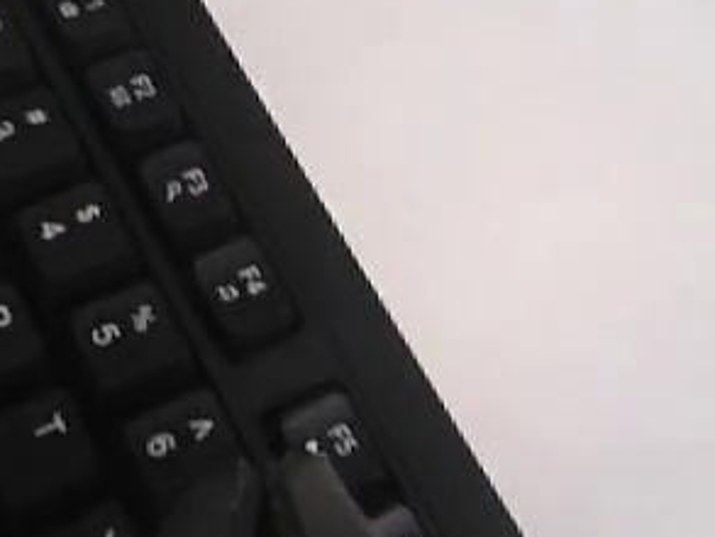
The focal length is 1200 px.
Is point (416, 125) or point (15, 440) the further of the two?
point (416, 125)

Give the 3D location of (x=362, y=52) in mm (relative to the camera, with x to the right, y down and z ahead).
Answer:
(1, -41, 232)

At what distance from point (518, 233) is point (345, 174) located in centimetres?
3.3

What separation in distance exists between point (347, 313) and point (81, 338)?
0.041 m

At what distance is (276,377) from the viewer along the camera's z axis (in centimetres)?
18.1

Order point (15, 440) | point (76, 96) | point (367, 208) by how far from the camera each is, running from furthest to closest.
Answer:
point (367, 208), point (76, 96), point (15, 440)

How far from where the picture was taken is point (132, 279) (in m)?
0.182

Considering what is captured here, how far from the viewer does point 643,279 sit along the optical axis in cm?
22.6

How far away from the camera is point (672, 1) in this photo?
0.826 ft

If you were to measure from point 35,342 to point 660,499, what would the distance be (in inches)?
4.27

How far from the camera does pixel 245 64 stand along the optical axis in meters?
0.225

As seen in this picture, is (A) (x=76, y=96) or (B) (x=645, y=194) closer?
(A) (x=76, y=96)

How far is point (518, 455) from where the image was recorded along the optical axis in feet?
0.681

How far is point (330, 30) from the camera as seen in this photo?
23.2 cm

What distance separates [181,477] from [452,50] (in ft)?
0.352

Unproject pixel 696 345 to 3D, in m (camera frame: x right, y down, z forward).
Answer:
(0.060, 0.014, 0.223)

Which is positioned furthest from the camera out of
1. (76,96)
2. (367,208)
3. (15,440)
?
(367,208)

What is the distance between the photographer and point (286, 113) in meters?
0.223

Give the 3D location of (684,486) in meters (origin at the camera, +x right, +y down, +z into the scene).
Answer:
(0.055, 0.037, 0.212)

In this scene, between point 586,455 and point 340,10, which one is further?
point 340,10

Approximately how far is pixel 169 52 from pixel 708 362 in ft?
0.361

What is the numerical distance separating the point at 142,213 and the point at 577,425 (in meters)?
0.084

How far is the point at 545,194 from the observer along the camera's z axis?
228 mm
